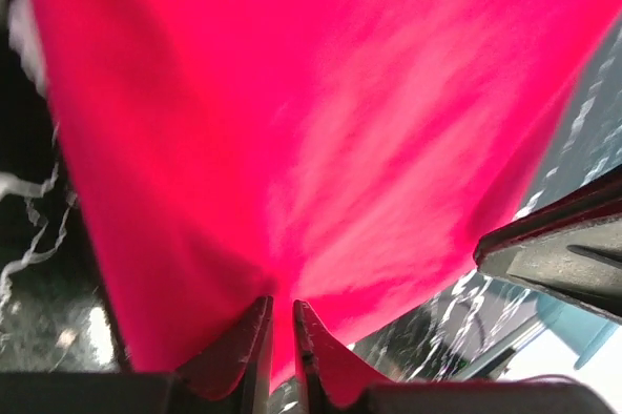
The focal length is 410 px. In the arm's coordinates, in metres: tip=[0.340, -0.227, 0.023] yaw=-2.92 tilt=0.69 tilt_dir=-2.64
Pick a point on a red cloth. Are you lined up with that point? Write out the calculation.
Red cloth: at (324, 152)
Spot straight below the gripper: (275, 302)
Offset right in the image ≈ 0.021 m
Offset up in the image ≈ 0.053 m
Image right, in the arm's axes = (cos(yaw), sin(yaw)) = (cos(-2.92), sin(-2.92)) = (-0.976, -0.220)
Image up, in the arm's axes = (-sin(yaw), cos(yaw)) = (0.220, -0.976)
Move = offset right * image right + offset up * image up = 0.021 * (-0.976, -0.220) + 0.053 * (0.220, -0.976) = (-0.009, -0.056) m
Goal = tip + move = (0.340, -0.227) + (-0.009, -0.056) = (0.331, -0.283) m
Length of the move = sqrt((-0.009)^2 + (-0.056)^2) = 0.057 m
Lined up (within 0.02 m)? 0.057 >= 0.02, so no
